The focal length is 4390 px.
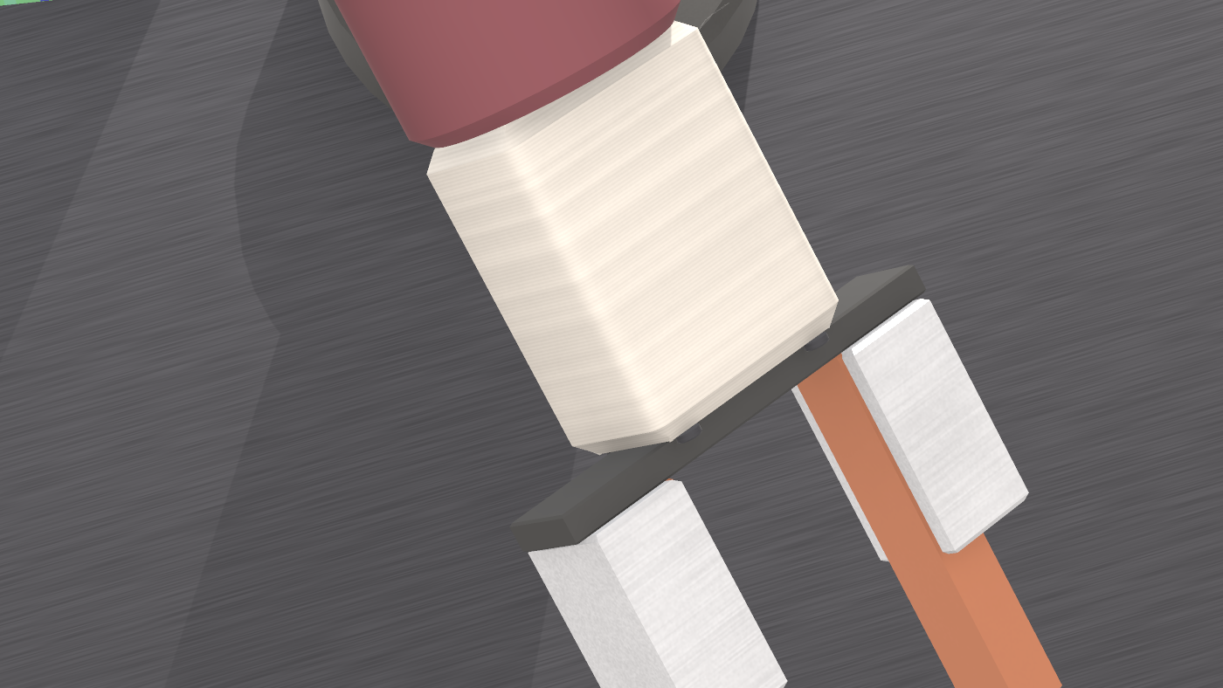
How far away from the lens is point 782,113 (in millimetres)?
1277

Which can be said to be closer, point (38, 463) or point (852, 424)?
point (852, 424)

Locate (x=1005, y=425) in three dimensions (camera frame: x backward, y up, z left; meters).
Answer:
(-1.239, -0.023, -0.111)

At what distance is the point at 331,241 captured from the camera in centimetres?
126.3

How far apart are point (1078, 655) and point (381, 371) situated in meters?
0.212

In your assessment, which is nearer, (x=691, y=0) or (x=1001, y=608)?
(x=1001, y=608)

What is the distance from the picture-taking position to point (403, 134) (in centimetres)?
127.6

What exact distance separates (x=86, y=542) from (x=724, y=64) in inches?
9.10

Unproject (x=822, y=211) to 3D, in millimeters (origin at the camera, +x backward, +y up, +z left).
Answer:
(-1265, 38, -61)

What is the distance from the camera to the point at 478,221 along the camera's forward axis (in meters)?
0.778

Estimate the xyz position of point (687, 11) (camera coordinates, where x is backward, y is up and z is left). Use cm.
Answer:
(-125.0, 9.5, -2.2)

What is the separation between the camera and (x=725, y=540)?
1.227 meters

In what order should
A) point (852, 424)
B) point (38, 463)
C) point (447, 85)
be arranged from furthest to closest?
1. point (38, 463)
2. point (852, 424)
3. point (447, 85)

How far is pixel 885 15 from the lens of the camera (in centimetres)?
128.8

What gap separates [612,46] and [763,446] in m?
0.487

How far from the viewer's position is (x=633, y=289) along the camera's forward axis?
2.529 ft

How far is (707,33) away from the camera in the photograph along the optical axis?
1.250 meters

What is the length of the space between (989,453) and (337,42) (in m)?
0.496

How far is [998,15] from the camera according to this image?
4.224ft

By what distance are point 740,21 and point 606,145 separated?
0.500 m

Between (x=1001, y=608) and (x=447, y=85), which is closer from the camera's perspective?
(x=447, y=85)

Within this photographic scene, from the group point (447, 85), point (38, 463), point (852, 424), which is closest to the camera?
point (447, 85)

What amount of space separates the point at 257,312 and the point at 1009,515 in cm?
22.2
